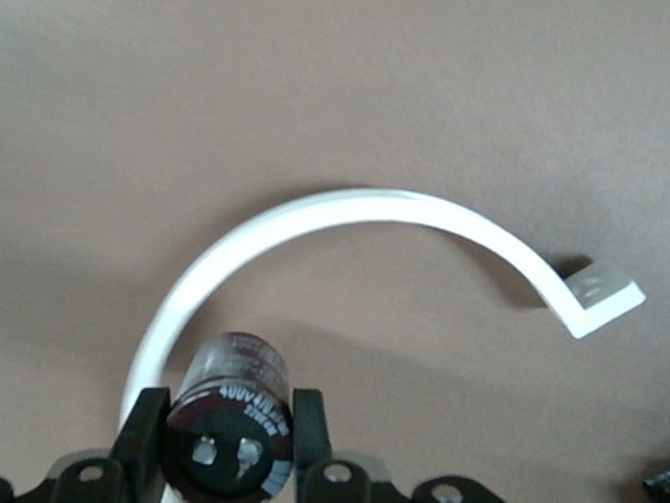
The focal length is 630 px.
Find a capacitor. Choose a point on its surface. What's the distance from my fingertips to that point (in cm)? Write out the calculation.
Where the fingertips would meet: pixel (230, 450), depth ≈ 16.4 cm
Capacitor: pixel (226, 458), depth ≈ 13.8 cm
Ahead = object depth − fingertip depth = 13.8 − 16.4 = -2.6 cm
Right of the fingertips ≈ 0.1 cm
Down from the fingertips ≈ -0.8 cm
Distance = √(ahead² + right² + down²) = √((-2.6)² + 0.1² + (-0.8)²) = 2.7 cm
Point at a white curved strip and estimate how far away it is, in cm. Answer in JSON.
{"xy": [597, 294], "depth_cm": 19.5}
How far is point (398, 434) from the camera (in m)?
0.224
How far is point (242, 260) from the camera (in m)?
0.190
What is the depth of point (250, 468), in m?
0.138
